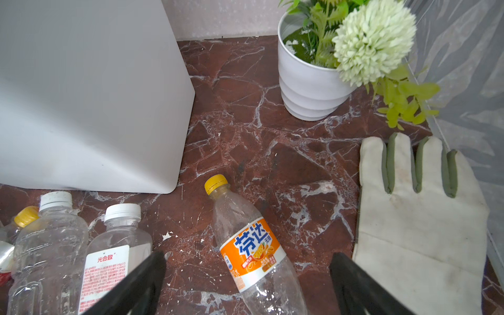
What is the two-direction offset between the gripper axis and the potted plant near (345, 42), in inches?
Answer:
It's 3.6in to the right and 4.1in up in the gripper's frame.
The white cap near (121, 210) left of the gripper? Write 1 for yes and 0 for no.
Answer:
1
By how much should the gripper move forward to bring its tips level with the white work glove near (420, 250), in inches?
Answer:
Roughly 3.1in.
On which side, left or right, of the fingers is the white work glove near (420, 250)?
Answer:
Right, no doubt.
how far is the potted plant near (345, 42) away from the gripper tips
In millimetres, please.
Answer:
186mm, roughly.
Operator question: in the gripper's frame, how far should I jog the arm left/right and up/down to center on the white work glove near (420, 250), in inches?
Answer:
You'd move 8.3in to the right and 3.8in down.
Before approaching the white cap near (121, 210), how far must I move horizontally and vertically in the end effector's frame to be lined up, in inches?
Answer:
To center the white cap near (121, 210) on the tool axis, the gripper moves 6.1in to the left and 2.8in down.
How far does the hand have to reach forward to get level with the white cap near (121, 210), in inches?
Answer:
4.5in in the pointing direction.
